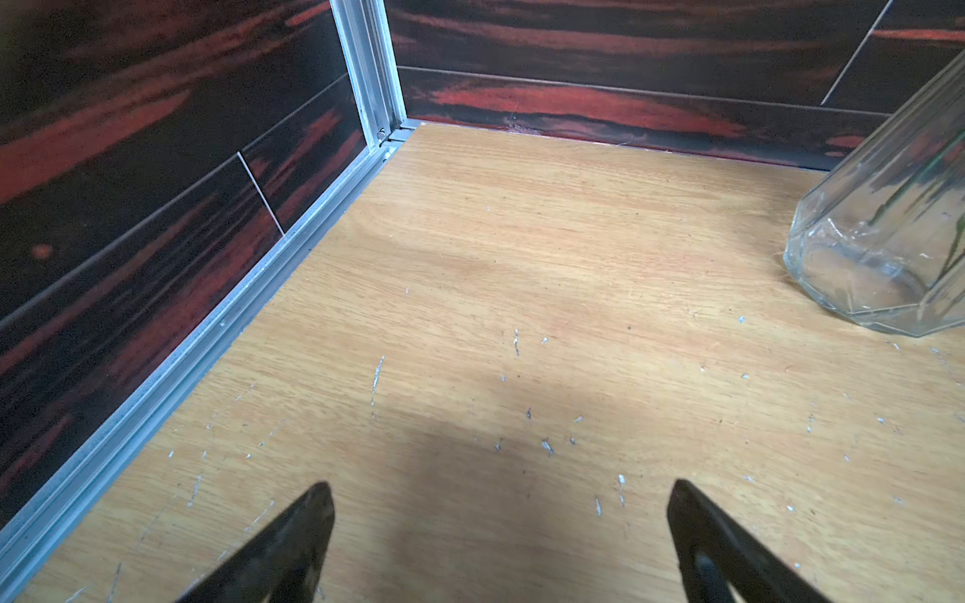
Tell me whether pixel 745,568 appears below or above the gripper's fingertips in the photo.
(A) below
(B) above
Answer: (A) below
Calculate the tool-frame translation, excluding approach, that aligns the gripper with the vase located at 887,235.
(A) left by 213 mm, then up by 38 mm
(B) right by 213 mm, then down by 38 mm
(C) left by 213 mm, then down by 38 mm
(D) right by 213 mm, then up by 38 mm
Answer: (D) right by 213 mm, then up by 38 mm
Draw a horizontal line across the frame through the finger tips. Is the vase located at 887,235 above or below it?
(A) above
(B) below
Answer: (A) above
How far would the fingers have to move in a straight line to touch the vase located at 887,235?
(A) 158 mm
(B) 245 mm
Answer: (B) 245 mm
